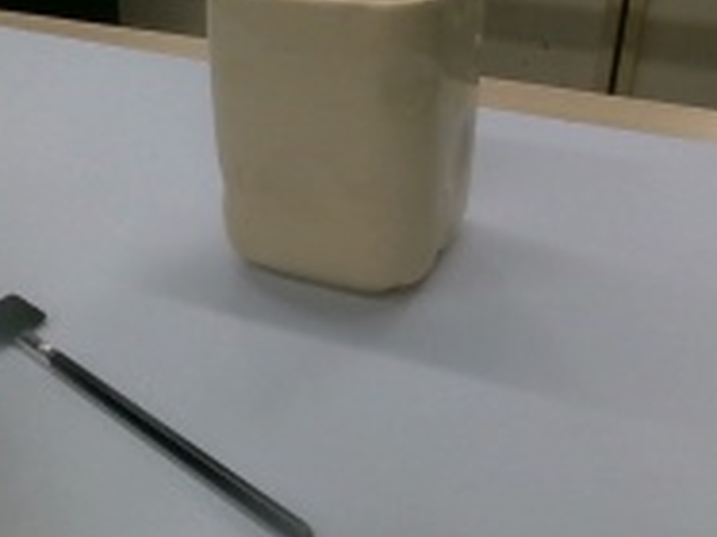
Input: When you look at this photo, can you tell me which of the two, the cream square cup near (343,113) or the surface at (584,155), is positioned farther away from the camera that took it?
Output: The surface at (584,155) is more distant.
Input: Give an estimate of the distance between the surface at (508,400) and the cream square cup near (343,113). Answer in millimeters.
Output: Approximately 105 mm.
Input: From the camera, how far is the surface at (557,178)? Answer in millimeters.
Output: Roughly 399 mm from the viewpoint.
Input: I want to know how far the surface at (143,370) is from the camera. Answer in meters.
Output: Estimated at 0.276 m.
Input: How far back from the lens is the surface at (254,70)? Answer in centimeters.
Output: The surface at (254,70) sits about 27.5 cm away.
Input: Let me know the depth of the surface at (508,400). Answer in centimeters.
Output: Depth: 26.9 cm.
